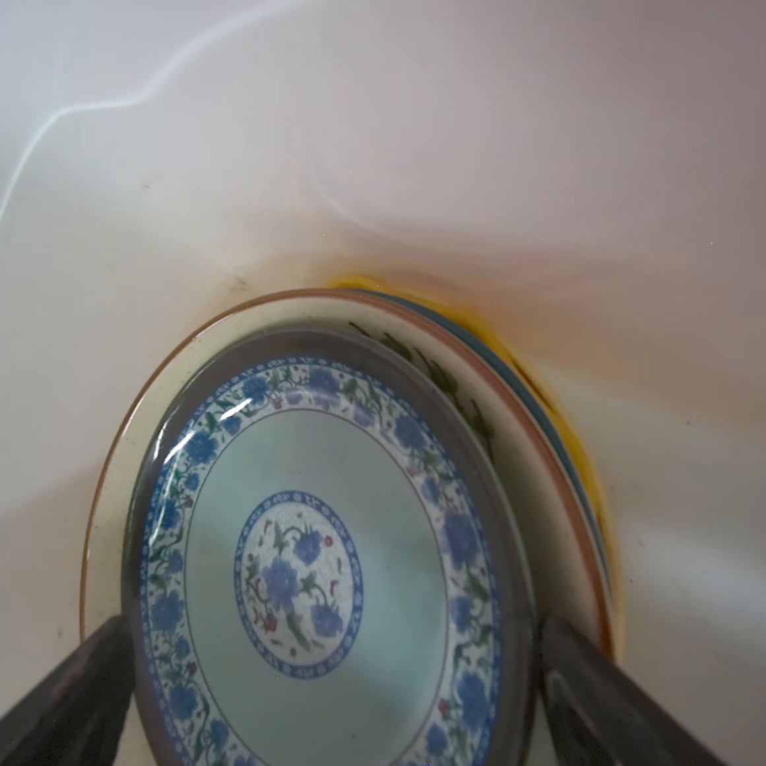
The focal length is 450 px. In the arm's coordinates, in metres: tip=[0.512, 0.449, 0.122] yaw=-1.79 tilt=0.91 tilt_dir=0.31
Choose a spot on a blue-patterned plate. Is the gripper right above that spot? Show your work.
Blue-patterned plate: at (329, 598)
Going straight down, the gripper lands at: (405, 608)
Gap right in the image ≈ -0.026 m
Gap up in the image ≈ 0.001 m
Image right, in the arm's axes = (cos(yaw), sin(yaw)) = (cos(-1.79), sin(-1.79)) = (-0.217, -0.976)
Image up, in the arm's axes = (-sin(yaw), cos(yaw)) = (0.976, -0.217)
Move = gap right × image right + gap up × image up = -0.026 × (-0.217, -0.976) + 0.001 × (0.976, -0.217) = (0.007, 0.025) m
Goal = tip + move = (0.512, 0.449) + (0.007, 0.025) = (0.519, 0.474) m
Length of the move = √(0.007² + 0.025²) = 0.026 m
Lined up (within 0.02 m)? 0.026 ≥ 0.02, so no
